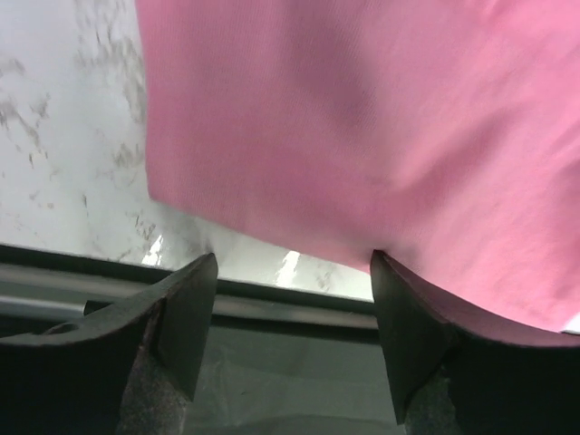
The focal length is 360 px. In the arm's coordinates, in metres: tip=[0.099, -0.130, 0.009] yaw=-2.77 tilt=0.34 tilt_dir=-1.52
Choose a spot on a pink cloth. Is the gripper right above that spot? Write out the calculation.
Pink cloth: at (337, 130)
Spot straight below the gripper: (289, 254)
Offset right in the image ≈ 0.018 m
Offset up in the image ≈ 0.055 m
Image right, in the arm's axes = (cos(yaw), sin(yaw)) = (cos(-2.77), sin(-2.77)) = (-0.932, -0.363)
Image up, in the arm's axes = (-sin(yaw), cos(yaw)) = (0.363, -0.932)
Move = offset right × image right + offset up × image up = 0.018 × (-0.932, -0.363) + 0.055 × (0.363, -0.932) = (0.003, -0.058) m
Goal = tip + move = (0.099, -0.130) + (0.003, -0.058) = (0.102, -0.188) m
Length of the move = √(0.003² + (-0.058)²) = 0.058 m
Lined up (within 0.02 m)? 0.058 ≥ 0.02, so no
